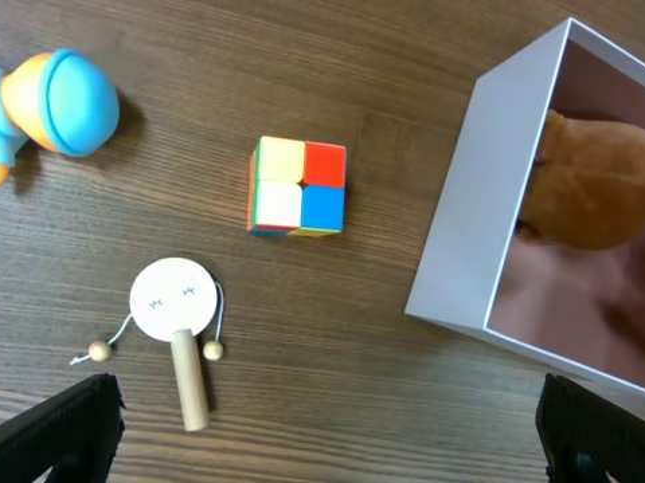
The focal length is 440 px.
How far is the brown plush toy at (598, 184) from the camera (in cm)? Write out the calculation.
True size ≈ 8.5 cm
Edges: (586, 249), (611, 121)
Apparent size = √((611 − 586)² + (249 − 121)²) = 130 px
Distance from the camera = focal length × true size / apparent size = 440 × 8.5 / 130 = 28.8 cm
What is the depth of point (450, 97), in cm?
33.4
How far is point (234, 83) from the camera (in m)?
0.288
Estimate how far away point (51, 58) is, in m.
0.214
